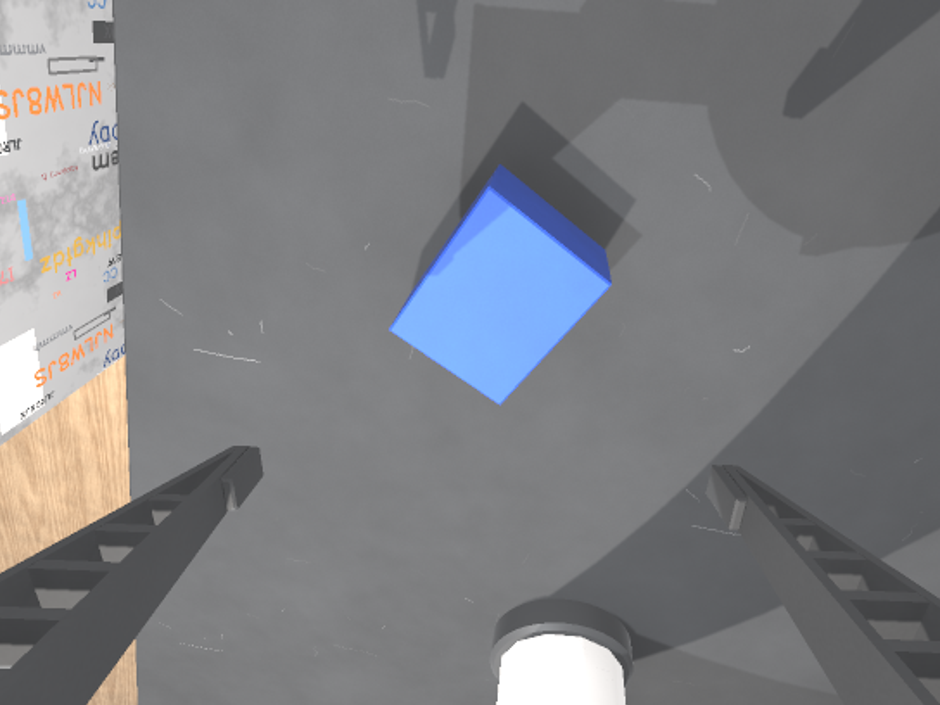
gap between jaw tips and the box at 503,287 (inches)?

3.4 inches from the fingertips.

up or down in the cam view to aim at the surface at 228,149

Nudge it up.

How far is the surface at 405,481 from my fingertips (inches)?

The surface at 405,481 is 7.1 inches away.

Which way in the onboard image, up or down, gets the tool pointing at the surface at 178,208?

Move the hand up.

Left or right of the gripper: the surface at 178,208?

Pretty sure it's left.

How far ahead, along the approach direction, is the surface at 228,149 from the gripper fingers (inches)?

Roughly 4.9 inches ahead of the tips.

